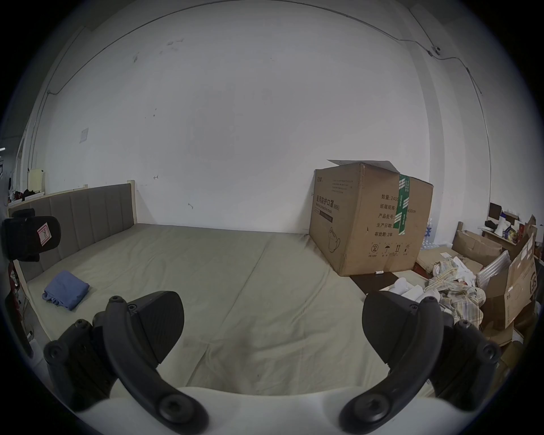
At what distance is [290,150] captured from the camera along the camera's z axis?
1.10 meters

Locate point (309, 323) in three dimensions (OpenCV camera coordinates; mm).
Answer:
(108, 306, 391)

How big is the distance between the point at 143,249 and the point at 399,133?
218.9cm

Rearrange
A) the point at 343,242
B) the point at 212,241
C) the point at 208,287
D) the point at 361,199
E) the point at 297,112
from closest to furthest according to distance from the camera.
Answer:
the point at 208,287 → the point at 361,199 → the point at 343,242 → the point at 212,241 → the point at 297,112

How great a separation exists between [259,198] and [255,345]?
0.97 m

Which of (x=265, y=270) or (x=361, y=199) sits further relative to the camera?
(x=265, y=270)

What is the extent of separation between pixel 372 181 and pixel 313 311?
21.17 inches

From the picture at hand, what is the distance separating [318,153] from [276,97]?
1.779 feet

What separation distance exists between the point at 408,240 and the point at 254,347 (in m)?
0.84

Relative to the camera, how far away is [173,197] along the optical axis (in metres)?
1.12

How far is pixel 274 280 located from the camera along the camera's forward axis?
603 mm

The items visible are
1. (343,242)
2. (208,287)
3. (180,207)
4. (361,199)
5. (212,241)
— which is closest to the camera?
(208,287)

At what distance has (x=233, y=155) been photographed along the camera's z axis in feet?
3.55

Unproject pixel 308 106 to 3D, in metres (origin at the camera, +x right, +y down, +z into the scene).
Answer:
(0.281, -0.848, 1.017)

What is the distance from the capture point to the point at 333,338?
1.097 ft

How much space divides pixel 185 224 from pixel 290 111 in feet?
3.92

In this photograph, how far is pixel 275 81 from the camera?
95.5 cm

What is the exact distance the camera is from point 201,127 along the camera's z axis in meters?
1.01

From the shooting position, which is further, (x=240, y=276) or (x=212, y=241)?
(x=212, y=241)

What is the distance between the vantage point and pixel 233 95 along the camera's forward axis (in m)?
0.97

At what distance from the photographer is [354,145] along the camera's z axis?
110.2cm

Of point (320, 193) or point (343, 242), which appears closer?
point (343, 242)

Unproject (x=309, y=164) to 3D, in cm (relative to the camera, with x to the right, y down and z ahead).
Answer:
(27.7, -39.8, 112.7)
